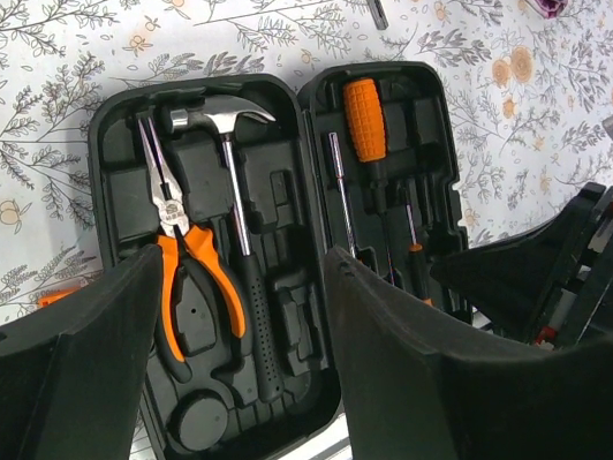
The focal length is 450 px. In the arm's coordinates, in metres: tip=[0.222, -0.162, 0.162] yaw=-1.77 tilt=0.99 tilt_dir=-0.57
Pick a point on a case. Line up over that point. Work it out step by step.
Case: at (207, 422)
Going straight down, the gripper lands at: (139, 233)
Offset right in the image ≈ 0.047 m
Offset up in the image ≈ -0.124 m
Image right, in the arm's axes = (cos(yaw), sin(yaw)) = (cos(-1.77), sin(-1.77)) = (-0.198, -0.980)
Image up, in the arm's axes = (-sin(yaw), cos(yaw)) = (0.980, -0.198)
Move = offset right · image right + offset up · image up = 0.047 · (-0.198, -0.980) + (-0.124) · (0.980, -0.198) = (-0.131, -0.022) m
Target = tip + move = (0.222, -0.162) + (-0.131, -0.022) = (0.091, -0.184) m
Length of the move = √((-0.131)² + (-0.022)²) = 0.133 m
Lined up already (within 0.02 m)? 0.133 ≥ 0.02, so no
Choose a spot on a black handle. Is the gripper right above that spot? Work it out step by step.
Black handle: at (264, 345)
Going straight down, the gripper lands at: (139, 233)
Offset right in the image ≈ 0.087 m
Offset up in the image ≈ -0.079 m
Image right, in the arm's axes = (cos(yaw), sin(yaw)) = (cos(-1.77), sin(-1.77)) = (-0.198, -0.980)
Image up, in the arm's axes = (-sin(yaw), cos(yaw)) = (0.980, -0.198)
Move = offset right · image right + offset up · image up = 0.087 · (-0.198, -0.980) + (-0.079) · (0.980, -0.198) = (-0.095, -0.070) m
Target = tip + move = (0.222, -0.162) + (-0.095, -0.070) = (0.127, -0.232) m
Length of the move = √((-0.095)² + (-0.070)²) = 0.118 m
Lined up (within 0.02 m)? 0.118 ≥ 0.02, so no
